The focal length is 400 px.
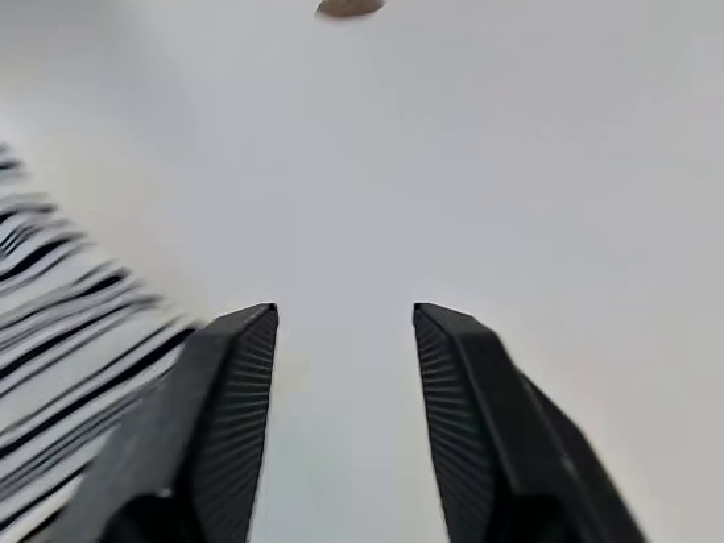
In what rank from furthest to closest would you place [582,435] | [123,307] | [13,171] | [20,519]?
[13,171], [123,307], [20,519], [582,435]

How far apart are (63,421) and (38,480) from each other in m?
0.019

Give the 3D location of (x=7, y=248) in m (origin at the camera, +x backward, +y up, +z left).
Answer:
(-0.184, 0.011, 0.167)

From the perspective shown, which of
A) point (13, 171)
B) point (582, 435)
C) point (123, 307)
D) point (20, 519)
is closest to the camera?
point (582, 435)

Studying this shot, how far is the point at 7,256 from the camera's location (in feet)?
0.592

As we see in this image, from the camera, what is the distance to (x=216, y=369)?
0.212 ft

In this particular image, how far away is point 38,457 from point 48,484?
0.011 m

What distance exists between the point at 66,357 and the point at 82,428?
1.24 inches

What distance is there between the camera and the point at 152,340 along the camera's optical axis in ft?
0.485

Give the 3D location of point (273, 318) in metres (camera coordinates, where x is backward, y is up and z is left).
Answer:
(-0.096, -0.011, 0.021)

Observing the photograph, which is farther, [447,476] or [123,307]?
[123,307]

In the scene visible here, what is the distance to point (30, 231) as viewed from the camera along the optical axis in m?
0.190

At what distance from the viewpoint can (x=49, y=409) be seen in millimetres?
133

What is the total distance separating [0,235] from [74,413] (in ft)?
0.385

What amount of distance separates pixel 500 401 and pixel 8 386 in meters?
0.170

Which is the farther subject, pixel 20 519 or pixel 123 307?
pixel 123 307

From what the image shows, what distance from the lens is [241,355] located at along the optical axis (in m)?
0.071

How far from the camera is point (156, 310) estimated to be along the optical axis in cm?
15.7

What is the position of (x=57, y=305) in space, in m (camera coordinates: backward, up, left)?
(-0.161, -0.014, 0.125)

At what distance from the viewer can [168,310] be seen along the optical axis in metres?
0.157

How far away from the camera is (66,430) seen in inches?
5.04

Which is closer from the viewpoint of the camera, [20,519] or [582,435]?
[582,435]

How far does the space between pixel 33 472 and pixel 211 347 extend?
0.346ft
